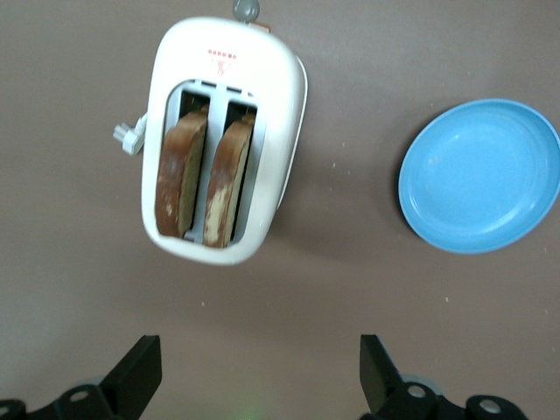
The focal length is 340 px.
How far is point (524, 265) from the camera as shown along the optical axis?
48.2cm

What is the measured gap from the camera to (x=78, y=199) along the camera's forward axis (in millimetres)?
507

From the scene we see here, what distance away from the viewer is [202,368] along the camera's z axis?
0.596m

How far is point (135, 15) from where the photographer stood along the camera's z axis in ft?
1.366

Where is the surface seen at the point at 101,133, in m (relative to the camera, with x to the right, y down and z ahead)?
(-0.254, -0.112, 0.470)

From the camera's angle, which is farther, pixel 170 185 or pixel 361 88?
pixel 361 88

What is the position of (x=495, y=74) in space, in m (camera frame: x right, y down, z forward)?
(0.256, -0.167, 0.405)

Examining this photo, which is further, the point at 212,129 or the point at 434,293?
the point at 434,293

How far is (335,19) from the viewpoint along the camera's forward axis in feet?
1.313

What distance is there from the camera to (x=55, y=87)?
45.4 centimetres

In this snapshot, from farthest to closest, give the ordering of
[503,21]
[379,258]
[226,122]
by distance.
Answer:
[379,258] > [503,21] > [226,122]

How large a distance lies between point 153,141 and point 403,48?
1.018 feet

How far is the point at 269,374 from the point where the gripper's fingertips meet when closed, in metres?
0.476

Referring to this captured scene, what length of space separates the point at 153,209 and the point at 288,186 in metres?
0.202

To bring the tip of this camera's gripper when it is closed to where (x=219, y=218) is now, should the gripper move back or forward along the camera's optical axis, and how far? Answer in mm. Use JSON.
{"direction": "forward", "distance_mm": 100}

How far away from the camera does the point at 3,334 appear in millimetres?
609

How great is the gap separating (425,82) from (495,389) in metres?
0.507

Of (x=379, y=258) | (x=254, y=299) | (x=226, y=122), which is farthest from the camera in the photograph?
(x=254, y=299)

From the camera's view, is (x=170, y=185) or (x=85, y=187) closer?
(x=170, y=185)

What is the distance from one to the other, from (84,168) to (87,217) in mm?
77

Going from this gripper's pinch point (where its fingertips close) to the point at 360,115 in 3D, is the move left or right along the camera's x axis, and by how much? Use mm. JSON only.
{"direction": "right", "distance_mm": 109}

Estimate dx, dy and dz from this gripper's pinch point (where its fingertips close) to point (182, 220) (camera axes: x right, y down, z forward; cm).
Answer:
(-7.6, -5.7, 12.8)

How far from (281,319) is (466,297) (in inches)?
11.25

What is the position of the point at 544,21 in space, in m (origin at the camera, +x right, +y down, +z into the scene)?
(0.297, -0.218, 0.384)

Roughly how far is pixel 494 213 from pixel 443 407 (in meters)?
0.426

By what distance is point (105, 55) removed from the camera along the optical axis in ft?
1.428

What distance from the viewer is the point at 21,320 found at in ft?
1.954
